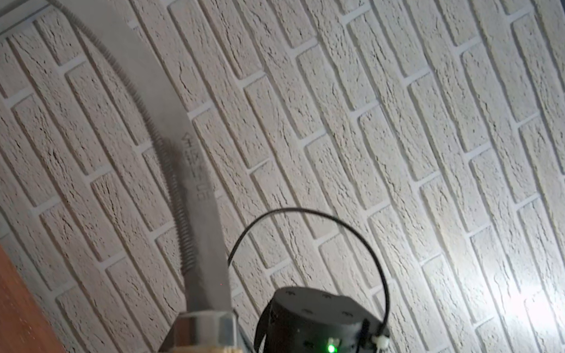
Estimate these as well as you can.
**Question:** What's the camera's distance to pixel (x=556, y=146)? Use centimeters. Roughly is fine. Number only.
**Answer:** 72

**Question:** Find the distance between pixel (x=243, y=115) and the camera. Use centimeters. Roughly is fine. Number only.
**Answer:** 58

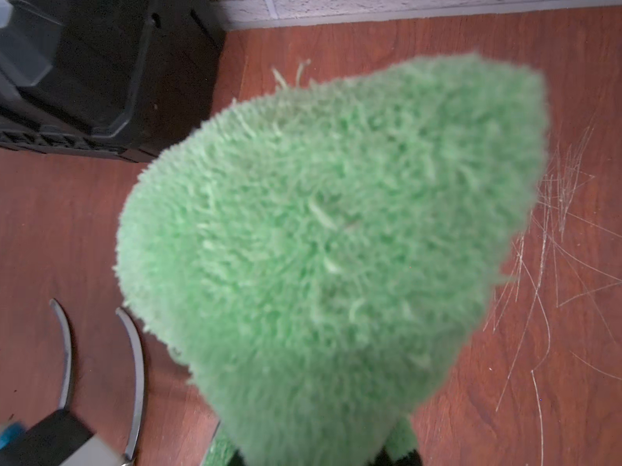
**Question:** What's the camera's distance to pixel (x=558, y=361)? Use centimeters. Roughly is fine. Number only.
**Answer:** 23

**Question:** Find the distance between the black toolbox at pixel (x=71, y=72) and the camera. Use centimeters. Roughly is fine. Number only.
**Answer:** 19

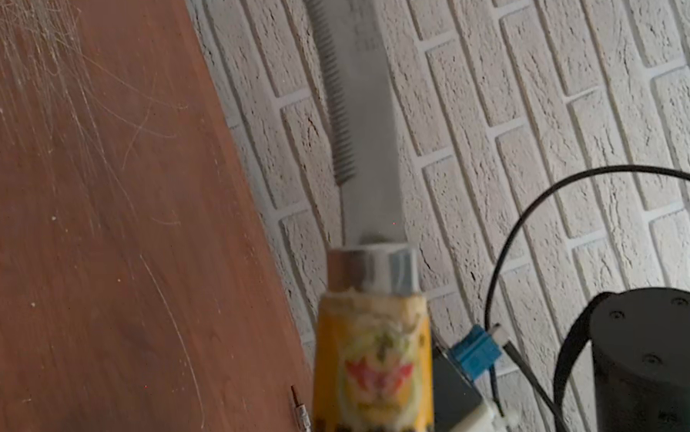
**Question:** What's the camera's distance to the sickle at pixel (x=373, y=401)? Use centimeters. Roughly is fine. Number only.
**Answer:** 8

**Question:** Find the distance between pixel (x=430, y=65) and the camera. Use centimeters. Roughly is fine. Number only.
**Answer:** 58

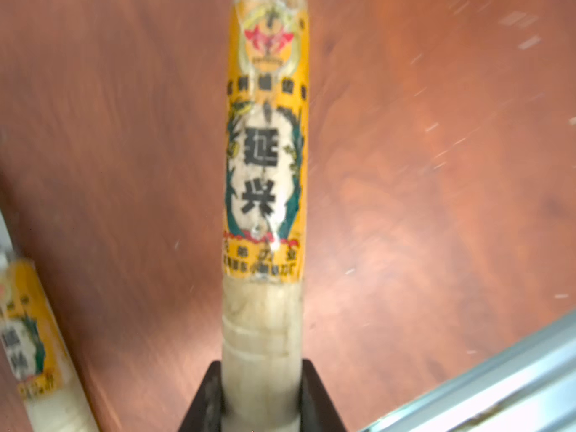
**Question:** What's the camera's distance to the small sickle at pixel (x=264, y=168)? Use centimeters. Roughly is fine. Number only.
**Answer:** 7

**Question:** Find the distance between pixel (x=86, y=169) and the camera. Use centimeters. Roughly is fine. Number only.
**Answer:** 15

